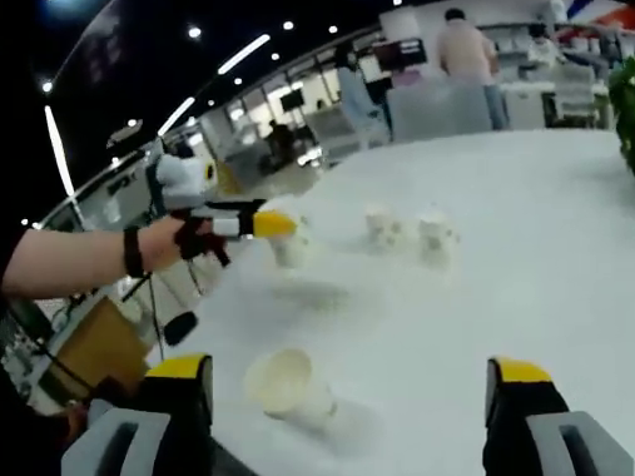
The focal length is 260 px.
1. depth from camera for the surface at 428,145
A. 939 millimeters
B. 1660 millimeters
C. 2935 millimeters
A
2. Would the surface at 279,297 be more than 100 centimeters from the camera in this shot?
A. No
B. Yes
A
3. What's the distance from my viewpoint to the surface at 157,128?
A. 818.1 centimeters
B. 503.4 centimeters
B
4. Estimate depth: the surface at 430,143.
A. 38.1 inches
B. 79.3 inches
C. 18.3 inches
A
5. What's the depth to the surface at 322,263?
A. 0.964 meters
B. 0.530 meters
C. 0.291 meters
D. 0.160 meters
B
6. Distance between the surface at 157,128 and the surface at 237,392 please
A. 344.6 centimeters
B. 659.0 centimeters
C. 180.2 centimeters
B
